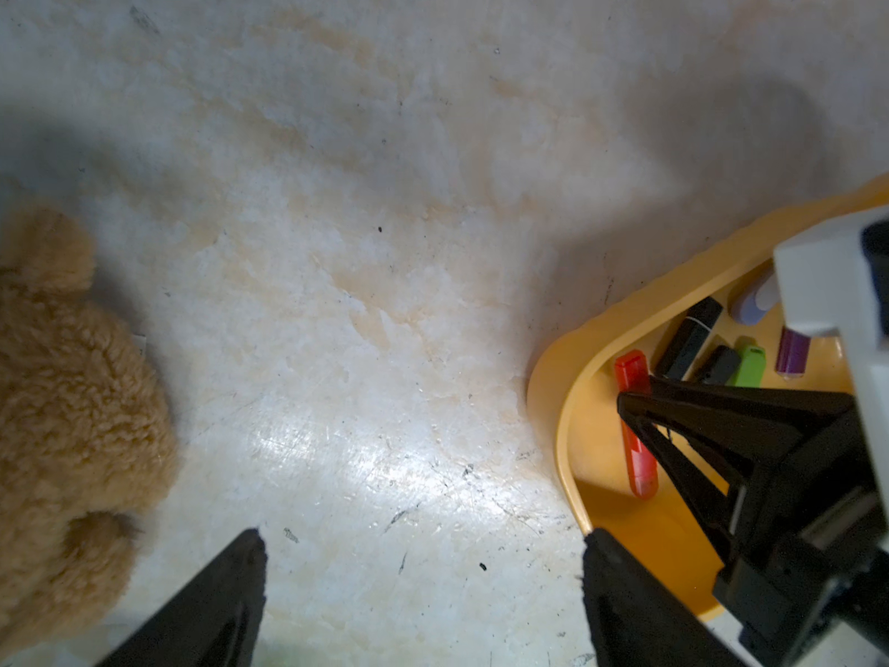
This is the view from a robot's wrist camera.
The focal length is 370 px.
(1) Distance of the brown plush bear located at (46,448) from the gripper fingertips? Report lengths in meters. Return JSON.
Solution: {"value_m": 0.151}
